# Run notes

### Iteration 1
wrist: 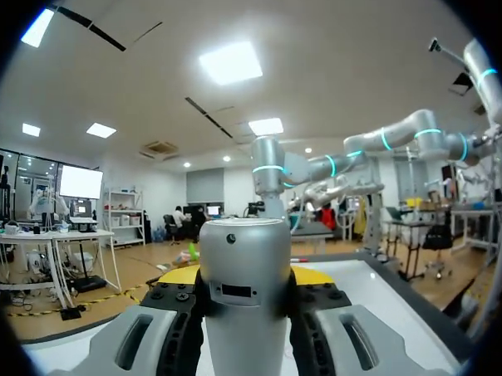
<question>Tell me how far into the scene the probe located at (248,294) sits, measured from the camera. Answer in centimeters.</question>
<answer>The probe located at (248,294) sits about 7 centimeters away.</answer>

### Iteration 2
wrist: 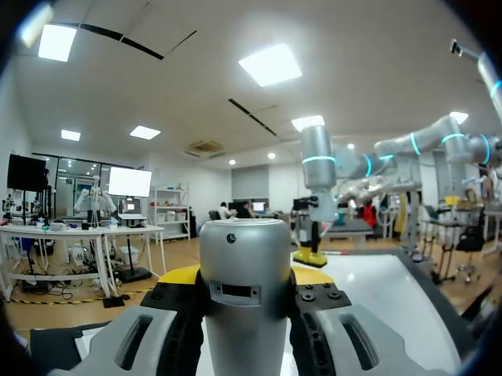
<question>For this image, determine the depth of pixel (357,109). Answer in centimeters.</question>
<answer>Pixel (357,109) sits about 253 centimeters away.</answer>
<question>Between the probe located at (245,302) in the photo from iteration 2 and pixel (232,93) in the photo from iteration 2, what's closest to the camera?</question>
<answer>The probe located at (245,302) in the photo from iteration 2 is the nearer one.</answer>

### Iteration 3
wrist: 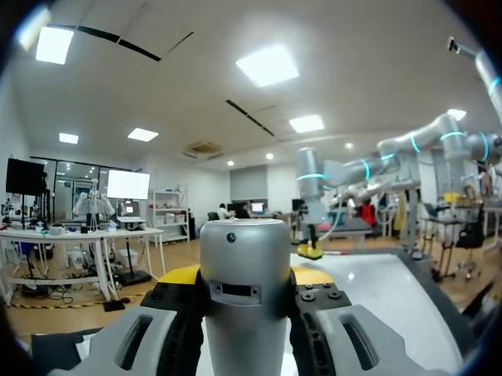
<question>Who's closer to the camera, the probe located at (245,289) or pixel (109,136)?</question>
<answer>The closer one is the probe located at (245,289).</answer>
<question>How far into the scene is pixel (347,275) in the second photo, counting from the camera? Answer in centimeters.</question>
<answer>That's 47 centimeters.</answer>
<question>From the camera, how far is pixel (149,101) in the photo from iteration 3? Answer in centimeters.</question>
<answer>222 centimeters.</answer>
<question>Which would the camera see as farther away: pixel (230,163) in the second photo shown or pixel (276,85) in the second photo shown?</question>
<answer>My answer is pixel (230,163) in the second photo shown.</answer>
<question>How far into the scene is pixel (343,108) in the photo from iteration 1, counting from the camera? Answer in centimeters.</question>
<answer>258 centimeters.</answer>
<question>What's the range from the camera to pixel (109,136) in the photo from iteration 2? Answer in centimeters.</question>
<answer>Close to 313 centimeters.</answer>
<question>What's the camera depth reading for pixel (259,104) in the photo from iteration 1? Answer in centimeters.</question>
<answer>I'd say 265 centimeters.</answer>
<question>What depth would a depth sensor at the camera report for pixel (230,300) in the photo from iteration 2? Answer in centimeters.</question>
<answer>Around 7 centimeters.</answer>
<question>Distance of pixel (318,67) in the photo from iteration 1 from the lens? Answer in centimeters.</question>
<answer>I'd say 173 centimeters.</answer>
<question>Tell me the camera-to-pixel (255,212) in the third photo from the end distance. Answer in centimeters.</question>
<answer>About 55 centimeters.</answer>
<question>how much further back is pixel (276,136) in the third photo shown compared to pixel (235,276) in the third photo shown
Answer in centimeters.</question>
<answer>400 centimeters, approximately.</answer>
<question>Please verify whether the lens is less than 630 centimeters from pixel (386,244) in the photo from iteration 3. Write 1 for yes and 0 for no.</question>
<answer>1</answer>
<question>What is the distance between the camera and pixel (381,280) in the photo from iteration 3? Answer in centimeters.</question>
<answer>Depth: 37 centimeters.</answer>
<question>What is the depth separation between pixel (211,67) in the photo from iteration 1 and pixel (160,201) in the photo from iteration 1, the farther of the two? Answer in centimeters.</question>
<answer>Approximately 354 centimeters.</answer>
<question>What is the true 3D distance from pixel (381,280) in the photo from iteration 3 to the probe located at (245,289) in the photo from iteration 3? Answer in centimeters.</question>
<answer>55 centimeters</answer>
